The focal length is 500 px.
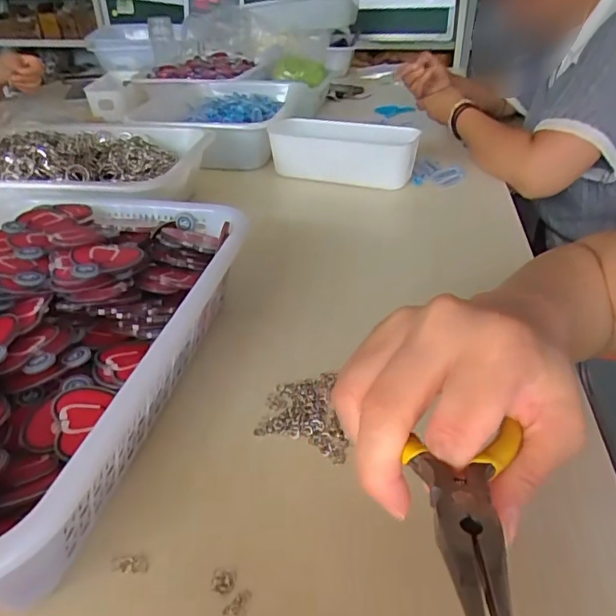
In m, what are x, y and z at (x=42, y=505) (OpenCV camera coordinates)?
(-0.110, 0.082, 0.208)

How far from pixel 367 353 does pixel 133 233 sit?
0.976ft

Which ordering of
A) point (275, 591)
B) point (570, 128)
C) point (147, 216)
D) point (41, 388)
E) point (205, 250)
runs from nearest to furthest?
point (275, 591), point (41, 388), point (205, 250), point (147, 216), point (570, 128)

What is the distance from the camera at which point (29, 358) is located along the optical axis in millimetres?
325

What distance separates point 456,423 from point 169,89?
1045 mm

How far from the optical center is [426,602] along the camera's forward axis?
235 millimetres

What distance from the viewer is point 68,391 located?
1.043 ft

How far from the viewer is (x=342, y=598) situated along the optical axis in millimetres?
245

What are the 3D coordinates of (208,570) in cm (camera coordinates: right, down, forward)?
(-5.3, 13.9, 26.5)

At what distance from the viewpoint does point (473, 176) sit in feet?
2.346

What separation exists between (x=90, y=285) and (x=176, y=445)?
0.422 ft

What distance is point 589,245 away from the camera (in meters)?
0.358

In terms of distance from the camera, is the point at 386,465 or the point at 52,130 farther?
the point at 52,130

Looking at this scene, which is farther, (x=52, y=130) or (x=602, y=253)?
(x=52, y=130)

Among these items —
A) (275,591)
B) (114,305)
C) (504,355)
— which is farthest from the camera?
(114,305)

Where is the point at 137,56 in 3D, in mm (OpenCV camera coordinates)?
(-492, -726, 1446)

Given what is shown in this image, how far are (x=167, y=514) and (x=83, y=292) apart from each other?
0.165 m

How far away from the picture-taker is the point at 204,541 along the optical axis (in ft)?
0.923

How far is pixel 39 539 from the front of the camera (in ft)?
0.663

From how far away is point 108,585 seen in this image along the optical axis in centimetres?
25.8

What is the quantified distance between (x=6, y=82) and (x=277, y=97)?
0.642m

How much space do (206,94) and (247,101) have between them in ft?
0.381

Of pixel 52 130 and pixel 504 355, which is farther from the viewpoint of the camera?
pixel 52 130
